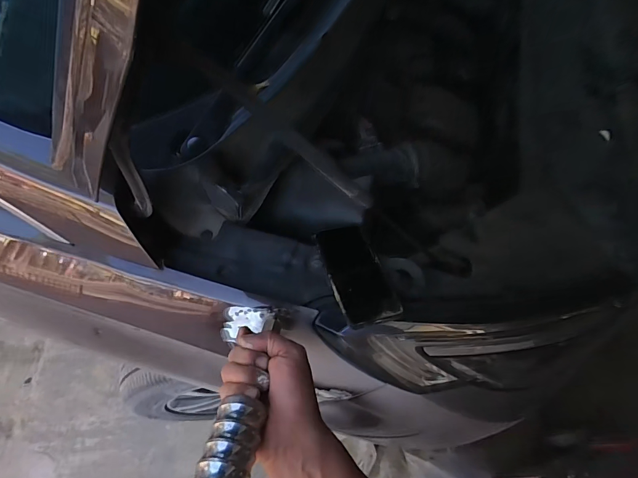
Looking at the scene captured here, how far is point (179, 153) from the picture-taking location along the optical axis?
0.524 meters

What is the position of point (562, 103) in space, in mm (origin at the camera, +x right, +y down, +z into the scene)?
(576, -321, 842)

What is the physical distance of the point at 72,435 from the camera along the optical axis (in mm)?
1365

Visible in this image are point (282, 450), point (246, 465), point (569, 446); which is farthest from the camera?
point (569, 446)

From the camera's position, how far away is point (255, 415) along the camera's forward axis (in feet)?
1.092

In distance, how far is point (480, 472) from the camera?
3.458 ft

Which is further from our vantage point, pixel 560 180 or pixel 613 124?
pixel 613 124

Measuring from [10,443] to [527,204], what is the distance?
1967 mm

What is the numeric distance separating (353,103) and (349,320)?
0.438m

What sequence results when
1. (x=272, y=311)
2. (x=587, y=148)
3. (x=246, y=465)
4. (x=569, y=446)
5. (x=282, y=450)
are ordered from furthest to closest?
(x=569, y=446)
(x=587, y=148)
(x=272, y=311)
(x=282, y=450)
(x=246, y=465)

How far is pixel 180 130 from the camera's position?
20.74 inches

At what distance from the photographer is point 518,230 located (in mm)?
714

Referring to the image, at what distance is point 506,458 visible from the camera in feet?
3.529

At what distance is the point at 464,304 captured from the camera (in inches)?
19.38

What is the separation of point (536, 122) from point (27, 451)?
2055mm

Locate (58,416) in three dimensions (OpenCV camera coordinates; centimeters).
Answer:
(-104.0, 71.0, 142.4)

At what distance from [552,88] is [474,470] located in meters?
1.075

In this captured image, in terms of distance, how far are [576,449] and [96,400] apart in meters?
1.695

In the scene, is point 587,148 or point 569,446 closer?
point 587,148

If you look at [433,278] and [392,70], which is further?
[392,70]

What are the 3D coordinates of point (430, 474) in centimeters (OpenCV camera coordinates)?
(31.5, 66.7, 100.9)

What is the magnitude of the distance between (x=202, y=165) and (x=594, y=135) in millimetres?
821

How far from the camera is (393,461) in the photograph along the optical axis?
3.668 ft
